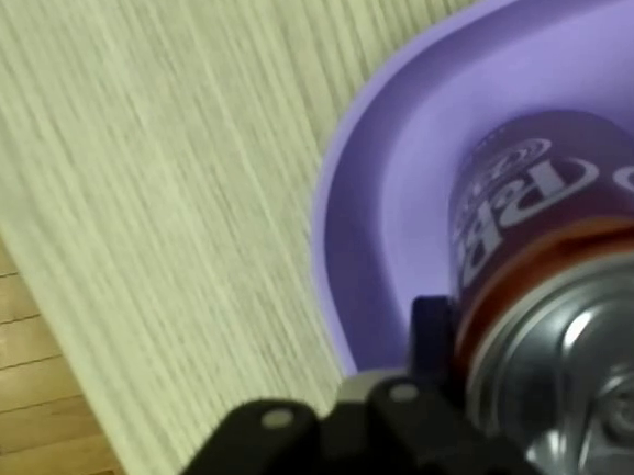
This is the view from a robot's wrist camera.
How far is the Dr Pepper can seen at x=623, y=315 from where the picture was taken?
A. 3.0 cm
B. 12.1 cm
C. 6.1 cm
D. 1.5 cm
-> B. 12.1 cm
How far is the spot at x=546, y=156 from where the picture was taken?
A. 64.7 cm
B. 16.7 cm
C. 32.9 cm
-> B. 16.7 cm
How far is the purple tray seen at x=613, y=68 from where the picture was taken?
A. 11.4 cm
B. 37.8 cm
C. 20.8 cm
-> C. 20.8 cm
